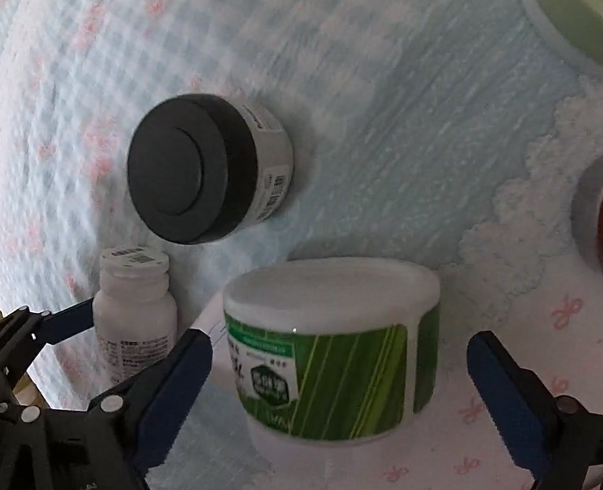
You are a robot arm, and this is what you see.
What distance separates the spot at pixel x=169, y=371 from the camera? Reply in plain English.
Around 3.3 in.

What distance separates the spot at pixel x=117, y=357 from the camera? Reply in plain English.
Around 5.6 in.

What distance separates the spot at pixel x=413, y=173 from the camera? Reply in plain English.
Around 4.3 in.

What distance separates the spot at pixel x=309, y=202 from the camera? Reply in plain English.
Around 4.9 in.

